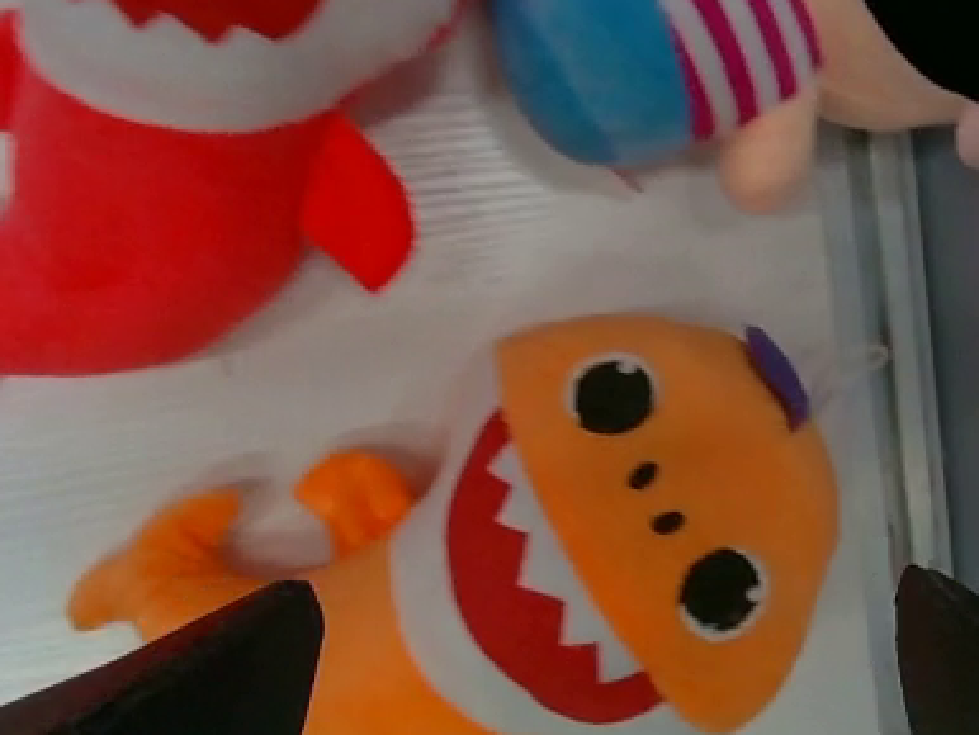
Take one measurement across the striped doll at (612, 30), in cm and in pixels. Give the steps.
Physical size ≈ 7.9 cm
Endpoints: (495, 30), (812, 30)
Size in pixels = 812 - 495 = 317 px
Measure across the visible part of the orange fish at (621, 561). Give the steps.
Physical size ≈ 14.0 cm
Endpoints: (330, 561), (828, 561)
Size in pixels = 828 - 330 = 498 px
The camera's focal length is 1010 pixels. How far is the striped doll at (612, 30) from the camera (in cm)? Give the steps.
Distance = focal length * physical size / size in pixels = 1010 * 7.9 / 317 = 25.2 cm
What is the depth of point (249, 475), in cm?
30.9
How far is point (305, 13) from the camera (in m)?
0.211
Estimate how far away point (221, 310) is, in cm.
26.3
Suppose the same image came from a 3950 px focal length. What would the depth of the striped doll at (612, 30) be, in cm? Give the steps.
Distance = focal length * physical size / size in pixels = 3950 * 7.9 / 317 = 98.4 cm
